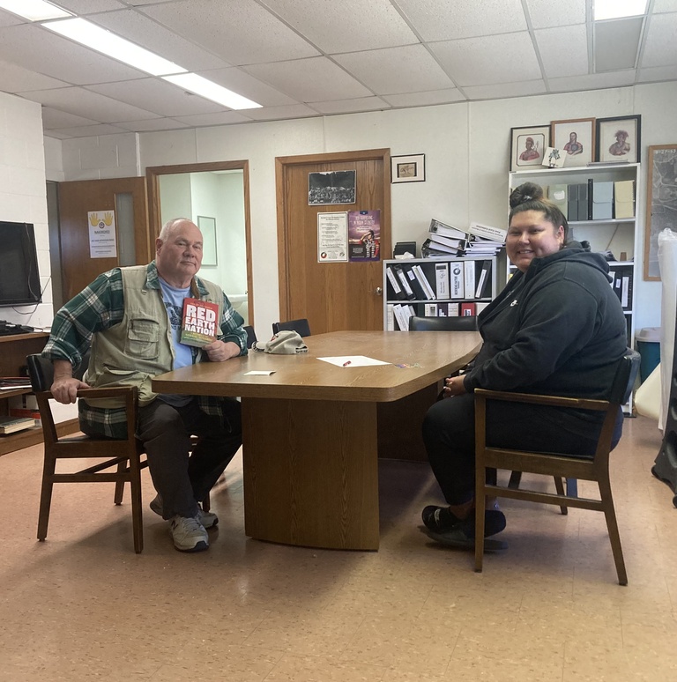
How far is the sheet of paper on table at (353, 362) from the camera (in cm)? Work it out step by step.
Edges: (316, 358), (390, 363)
Physical span ≈ 28.5 cm
Apparent span = sqrt((390 - 316)^2 + (363 - 358)^2) = 74 px
Focal length ≈ 660 px
Depth = focal length * physical span / apparent span = 660 * 28.5 / 74 = 254.2 cm
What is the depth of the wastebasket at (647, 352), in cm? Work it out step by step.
Edges: (644, 328), (644, 381)
Physical span ≈ 38.5 cm
Apparent span = 381 - 328 = 53 px
Depth = focal length * physical span / apparent span = 660 * 38.5 / 53 = 479.4 cm
